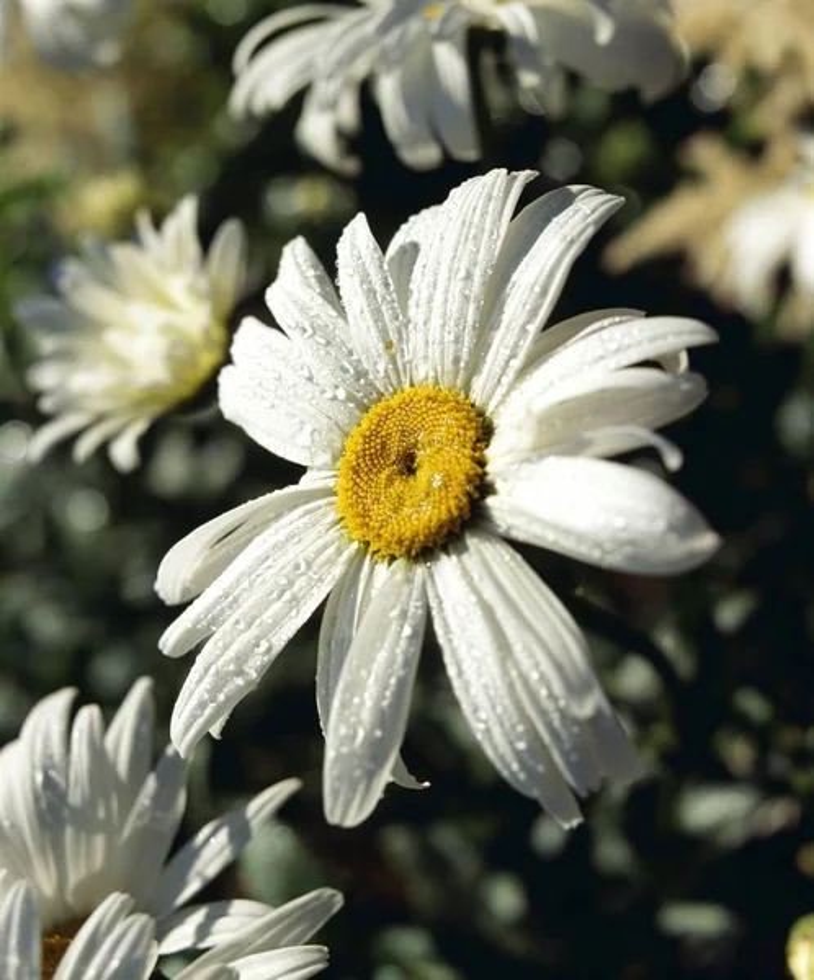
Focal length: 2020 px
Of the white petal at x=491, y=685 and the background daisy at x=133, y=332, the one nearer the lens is the white petal.
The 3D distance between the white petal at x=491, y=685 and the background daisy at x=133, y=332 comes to 5.0 in.
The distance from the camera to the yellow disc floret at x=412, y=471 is 8.7 in.
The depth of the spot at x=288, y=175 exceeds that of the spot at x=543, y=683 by 7.3 in.
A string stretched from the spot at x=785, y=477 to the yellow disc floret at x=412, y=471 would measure 4.8 in.
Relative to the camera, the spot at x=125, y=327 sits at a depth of 12.3 in.
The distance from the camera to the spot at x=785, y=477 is 12.8 in.
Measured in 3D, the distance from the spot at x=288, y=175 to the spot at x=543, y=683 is 8.1 in.
